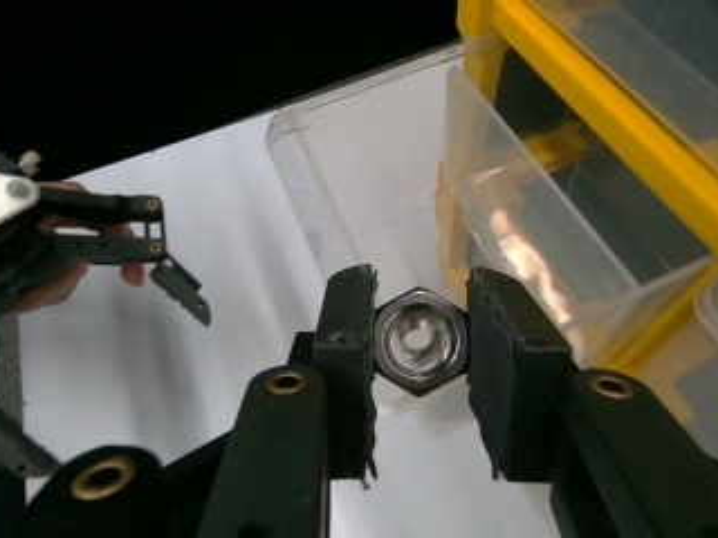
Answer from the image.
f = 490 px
Checking: how far is the surface at <283, 395> from my camera right now?
6.6 centimeters

Less than 20 centimeters between the lens and the steel hex nut @ <418, 339>? Answer yes or no.
yes

Compute the depth of the surface at <14, 319> in camera coordinates.
37.3 centimeters

What's the range from the camera to the surface at <194, 323>?
36.3 centimeters

Tell me if the surface at <577, 483> is nearer to the camera than 3 centimeters. Answer yes or no.
no

